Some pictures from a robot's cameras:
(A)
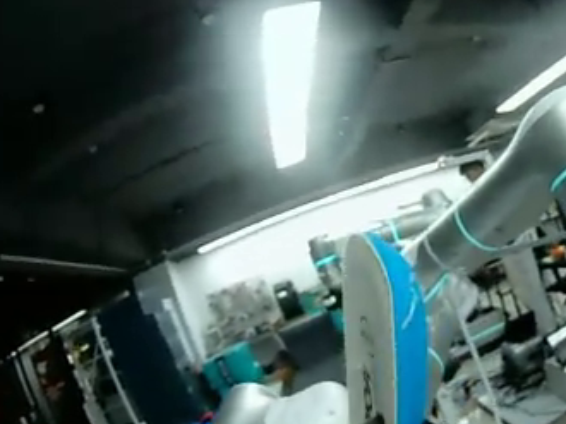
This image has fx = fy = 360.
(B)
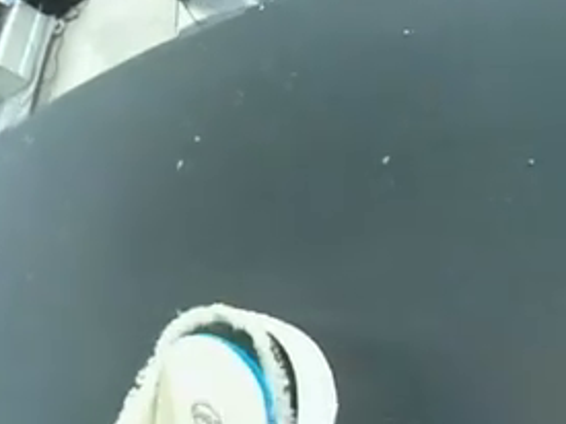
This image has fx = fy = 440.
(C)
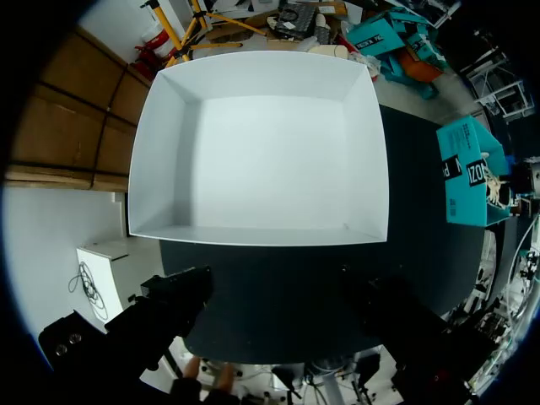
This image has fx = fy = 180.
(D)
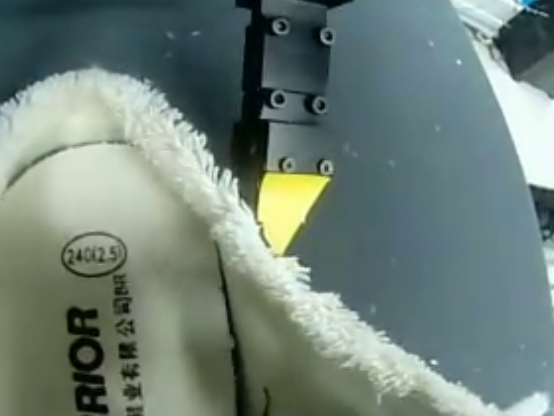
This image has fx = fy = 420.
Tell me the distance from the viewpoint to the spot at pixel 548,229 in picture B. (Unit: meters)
0.16 metres
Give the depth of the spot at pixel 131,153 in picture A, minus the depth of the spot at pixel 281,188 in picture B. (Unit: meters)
3.85 metres
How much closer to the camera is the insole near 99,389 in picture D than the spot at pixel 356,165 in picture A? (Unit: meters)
6.25 metres
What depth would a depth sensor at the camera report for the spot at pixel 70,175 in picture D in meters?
0.10 metres
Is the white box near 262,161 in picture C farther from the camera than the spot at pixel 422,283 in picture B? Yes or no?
yes
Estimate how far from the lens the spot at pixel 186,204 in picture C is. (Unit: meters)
0.34 metres
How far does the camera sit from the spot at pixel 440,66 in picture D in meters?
0.23 metres
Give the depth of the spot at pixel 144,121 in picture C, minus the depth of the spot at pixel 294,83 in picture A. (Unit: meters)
-2.15 metres
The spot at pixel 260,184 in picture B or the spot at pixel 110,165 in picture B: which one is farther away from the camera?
the spot at pixel 110,165 in picture B
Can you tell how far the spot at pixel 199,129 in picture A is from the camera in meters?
4.25 metres
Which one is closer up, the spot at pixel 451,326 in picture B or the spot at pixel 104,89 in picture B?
the spot at pixel 451,326 in picture B
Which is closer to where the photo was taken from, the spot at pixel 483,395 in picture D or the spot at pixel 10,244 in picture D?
the spot at pixel 10,244 in picture D
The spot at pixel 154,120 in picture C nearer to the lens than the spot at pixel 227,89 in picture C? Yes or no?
yes
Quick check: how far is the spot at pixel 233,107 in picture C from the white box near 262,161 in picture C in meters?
0.15 metres
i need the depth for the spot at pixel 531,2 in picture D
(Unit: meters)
1.61 metres
